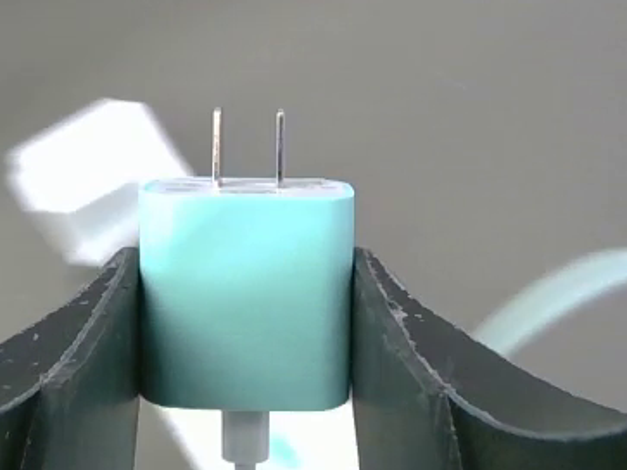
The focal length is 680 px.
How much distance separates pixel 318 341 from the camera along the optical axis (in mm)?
130

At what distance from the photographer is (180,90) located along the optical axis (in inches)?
18.88

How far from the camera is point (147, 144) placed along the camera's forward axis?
1.392ft

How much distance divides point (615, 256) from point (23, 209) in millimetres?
379

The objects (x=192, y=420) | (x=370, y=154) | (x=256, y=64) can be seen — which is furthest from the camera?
(x=256, y=64)

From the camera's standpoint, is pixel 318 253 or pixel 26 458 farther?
pixel 318 253

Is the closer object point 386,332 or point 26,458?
point 26,458

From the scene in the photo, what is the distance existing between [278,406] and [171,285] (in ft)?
0.100

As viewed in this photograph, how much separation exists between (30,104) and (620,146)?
415 millimetres

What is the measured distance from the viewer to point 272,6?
518 millimetres

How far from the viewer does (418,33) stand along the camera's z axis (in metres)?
0.509

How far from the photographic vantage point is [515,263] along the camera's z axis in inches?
16.86

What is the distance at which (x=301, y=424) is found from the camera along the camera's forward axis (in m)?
0.352

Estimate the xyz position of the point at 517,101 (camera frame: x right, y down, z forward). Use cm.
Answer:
(14.4, -9.6, 48.4)

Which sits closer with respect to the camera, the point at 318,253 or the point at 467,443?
the point at 467,443

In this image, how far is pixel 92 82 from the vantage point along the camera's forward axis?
480 millimetres

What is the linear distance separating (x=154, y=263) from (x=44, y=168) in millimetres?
324

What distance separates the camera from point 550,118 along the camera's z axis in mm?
478

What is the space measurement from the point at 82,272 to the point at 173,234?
12.37 inches

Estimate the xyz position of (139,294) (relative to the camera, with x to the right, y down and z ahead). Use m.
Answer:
(-0.032, 0.011, 0.124)

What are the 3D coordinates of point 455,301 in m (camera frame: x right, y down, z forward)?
(0.084, 0.039, 0.416)

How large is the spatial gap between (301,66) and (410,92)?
0.082 m

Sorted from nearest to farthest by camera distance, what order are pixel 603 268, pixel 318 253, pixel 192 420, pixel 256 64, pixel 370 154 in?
pixel 318 253
pixel 192 420
pixel 603 268
pixel 370 154
pixel 256 64
